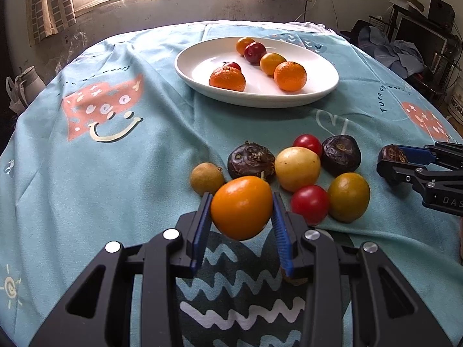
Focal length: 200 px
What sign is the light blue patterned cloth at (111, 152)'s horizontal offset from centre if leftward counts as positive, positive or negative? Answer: Positive
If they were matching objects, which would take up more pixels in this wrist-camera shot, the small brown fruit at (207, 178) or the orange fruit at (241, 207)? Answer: The orange fruit
